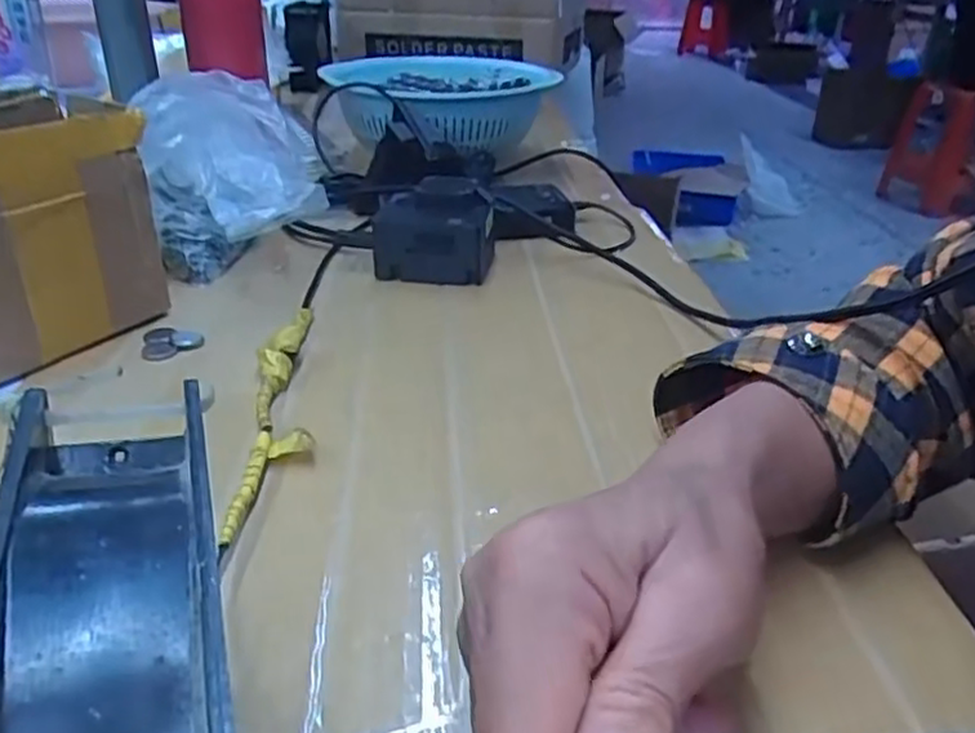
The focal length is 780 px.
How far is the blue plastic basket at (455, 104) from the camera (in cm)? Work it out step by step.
Edge pixels: (318, 70), (563, 81)
Actual size ≈ 23.6 cm
Apparent size = sqrt((563 - 318)^2 + (81 - 70)^2) = 245 px
Distance from the camera = focal length * actual size / apparent size = 780 * 23.6 / 245 = 75.1 cm
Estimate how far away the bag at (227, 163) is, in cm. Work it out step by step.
Edge pixels: (169, 73), (215, 278)
Actual size ≈ 14.3 cm
Apparent size = sqrt((215 - 169)^2 + (278 - 73)^2) = 210 px
Distance from the camera = focal length * actual size / apparent size = 780 * 14.3 / 210 = 53.1 cm
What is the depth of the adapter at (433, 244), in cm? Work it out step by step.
Edge pixels: (372, 238), (494, 238)
Actual size ≈ 8.5 cm
Apparent size = 494 - 372 = 122 px
Distance from the camera = focal length * actual size / apparent size = 780 * 8.5 / 122 = 54.3 cm
